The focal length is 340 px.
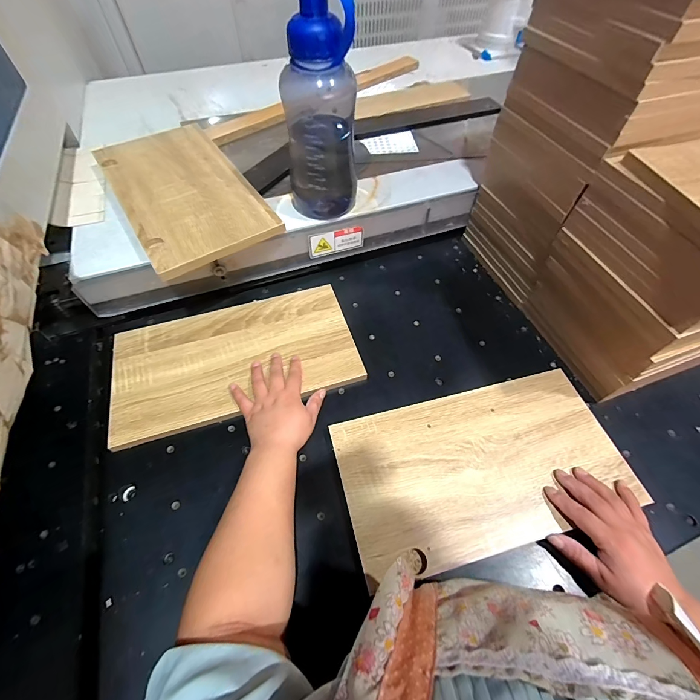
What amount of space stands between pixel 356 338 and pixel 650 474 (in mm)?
452

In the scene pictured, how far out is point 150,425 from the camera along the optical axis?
0.476 m

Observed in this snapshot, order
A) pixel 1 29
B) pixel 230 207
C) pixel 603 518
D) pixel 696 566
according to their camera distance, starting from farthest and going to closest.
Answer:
1. pixel 696 566
2. pixel 1 29
3. pixel 230 207
4. pixel 603 518

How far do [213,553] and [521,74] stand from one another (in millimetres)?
691

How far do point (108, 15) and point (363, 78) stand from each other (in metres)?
1.353

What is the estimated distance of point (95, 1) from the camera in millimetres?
1353

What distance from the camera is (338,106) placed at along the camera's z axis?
46.7 cm

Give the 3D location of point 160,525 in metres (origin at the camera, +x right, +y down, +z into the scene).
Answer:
(-0.233, 0.216, 0.423)

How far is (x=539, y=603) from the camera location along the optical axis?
10.20 inches

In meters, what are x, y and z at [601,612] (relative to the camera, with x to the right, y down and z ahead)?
(0.185, 0.193, 0.253)

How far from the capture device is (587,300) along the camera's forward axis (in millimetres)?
472

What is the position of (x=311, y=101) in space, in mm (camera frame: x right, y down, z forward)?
(-51, -332, 459)

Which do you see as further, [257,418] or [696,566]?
[696,566]

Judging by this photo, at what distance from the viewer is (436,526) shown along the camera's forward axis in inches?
16.07

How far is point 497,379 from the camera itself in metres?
0.535

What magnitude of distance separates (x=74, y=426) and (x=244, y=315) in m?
0.289

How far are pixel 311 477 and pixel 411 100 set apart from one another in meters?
0.829

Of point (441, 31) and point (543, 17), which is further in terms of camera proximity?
point (441, 31)

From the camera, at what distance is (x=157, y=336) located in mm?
557

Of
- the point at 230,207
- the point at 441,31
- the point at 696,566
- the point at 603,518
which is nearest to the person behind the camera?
the point at 603,518

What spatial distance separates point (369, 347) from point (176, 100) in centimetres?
75.9

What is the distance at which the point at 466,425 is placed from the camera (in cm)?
47.7

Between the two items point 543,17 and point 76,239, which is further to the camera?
point 76,239
